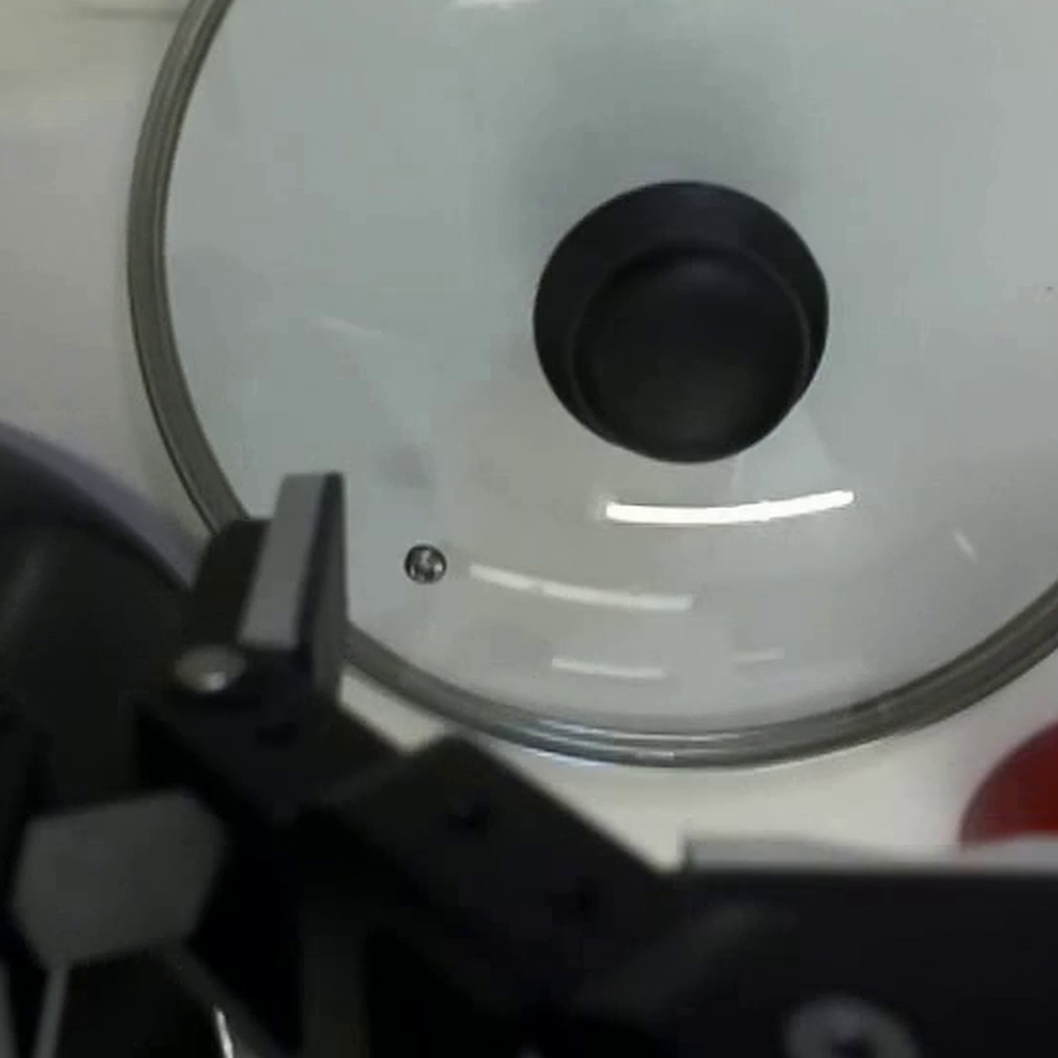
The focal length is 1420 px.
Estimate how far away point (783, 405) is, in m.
0.28
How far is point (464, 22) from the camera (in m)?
0.32
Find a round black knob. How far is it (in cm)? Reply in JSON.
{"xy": [679, 289], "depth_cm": 28.1}
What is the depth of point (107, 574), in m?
0.32
